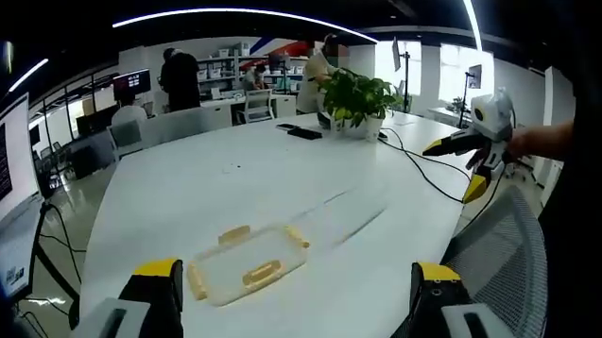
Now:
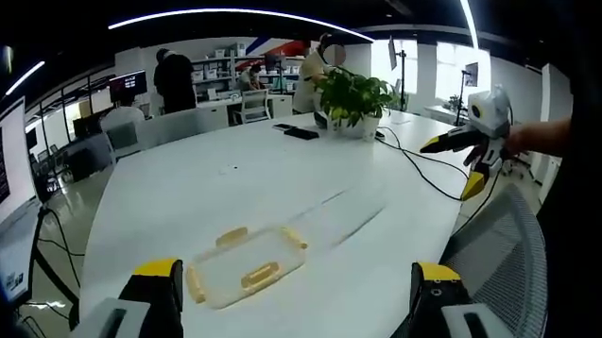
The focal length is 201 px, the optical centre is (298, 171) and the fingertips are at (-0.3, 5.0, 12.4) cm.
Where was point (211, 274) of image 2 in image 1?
[213, 271]
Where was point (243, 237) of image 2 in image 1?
[245, 235]
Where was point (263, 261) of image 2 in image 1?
[265, 260]
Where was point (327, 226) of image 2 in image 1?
[329, 225]
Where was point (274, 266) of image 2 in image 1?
[276, 264]
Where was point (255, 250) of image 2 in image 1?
[257, 248]
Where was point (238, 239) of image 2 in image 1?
[240, 237]
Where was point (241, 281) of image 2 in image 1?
[243, 279]
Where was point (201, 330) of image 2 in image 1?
[202, 329]
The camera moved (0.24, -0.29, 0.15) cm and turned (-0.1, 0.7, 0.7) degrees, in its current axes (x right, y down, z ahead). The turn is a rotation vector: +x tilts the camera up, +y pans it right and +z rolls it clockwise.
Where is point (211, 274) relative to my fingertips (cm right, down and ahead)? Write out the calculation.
Match in image 1: (213, 271)
Lens distortion: too large to triangulate
Estimated depth ≈ 26.2 cm
Right of the camera ≈ -13.7 cm
Down from the camera ≈ 16.1 cm
Offset = (right, down, depth) - fingertips = (-13.7, 16.1, 26.2) - (-0.3, 5.0, 12.4) = (-13.4, 11.1, 13.8) cm
Between the fingers? no
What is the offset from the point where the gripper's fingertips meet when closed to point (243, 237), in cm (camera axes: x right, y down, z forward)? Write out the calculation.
Match in image 1: (245, 235)
Lens distortion: small
Corrected for the turn = (245, 235) rotated by (0.1, -0.7, -0.7) degrees = (243, 235)
Disparity in y = 235 - 237 = -2 px, too small to triangulate
Estimated depth ≈ 33.5 cm
Right of the camera ≈ -9.9 cm
Down from the camera ≈ 11.8 cm
Offset = (right, down, depth) - fingertips = (-9.9, 11.8, 33.5) - (-0.3, 5.0, 12.4) = (-9.6, 6.8, 21.1) cm
Between the fingers? no
